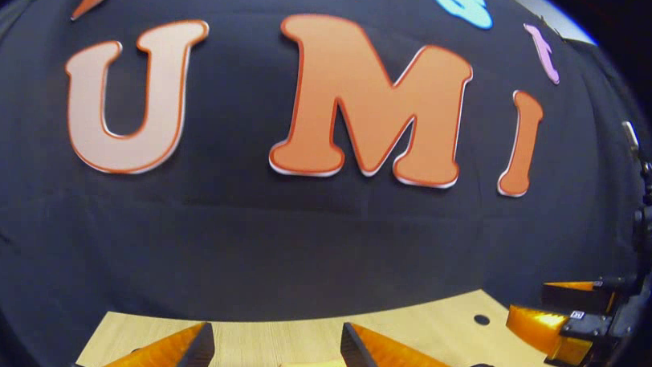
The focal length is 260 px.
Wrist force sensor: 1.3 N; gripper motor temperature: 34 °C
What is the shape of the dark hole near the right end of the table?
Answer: Round, like an oval
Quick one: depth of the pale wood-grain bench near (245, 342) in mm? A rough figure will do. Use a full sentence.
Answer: The range from the camera to the pale wood-grain bench near (245, 342) is 425 millimetres.
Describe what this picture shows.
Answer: A wide-angle view shows large orange letters on a dark fabric backdrop above a pale wooden table, with orange and black gripper parts at the lower edge.
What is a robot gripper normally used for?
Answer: It is used to grasp, hold and move objects.
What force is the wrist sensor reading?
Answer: The wrist force sensor reads 1.3 N.
